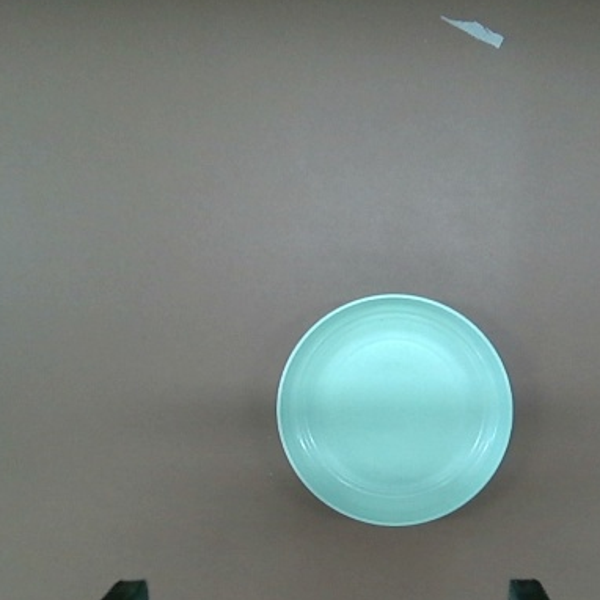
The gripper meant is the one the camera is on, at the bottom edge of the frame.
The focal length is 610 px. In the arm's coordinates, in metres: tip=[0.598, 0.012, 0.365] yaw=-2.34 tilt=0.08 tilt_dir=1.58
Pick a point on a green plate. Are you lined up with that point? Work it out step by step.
Green plate: at (393, 395)
Spot straight below the gripper: (380, 375)
Error right in the image ≈ 0.011 m
Error up in the image ≈ -0.017 m
Image right, in the arm's axes = (cos(yaw), sin(yaw)) = (cos(-2.34), sin(-2.34)) = (-0.696, -0.718)
Image up, in the arm's axes = (-sin(yaw), cos(yaw)) = (0.718, -0.696)
Move = error right × image right + error up × image up = 0.011 × (-0.696, -0.718) + (-0.017) × (0.718, -0.696) = (-0.020, 0.004) m
Target = tip + move = (0.598, 0.012) + (-0.020, 0.004) = (0.578, 0.016) m
Length of the move = √((-0.020)² + 0.004²) = 0.02040 m
Lined up (within 0.02 m)? 0.02040 ≥ 0.02, so no
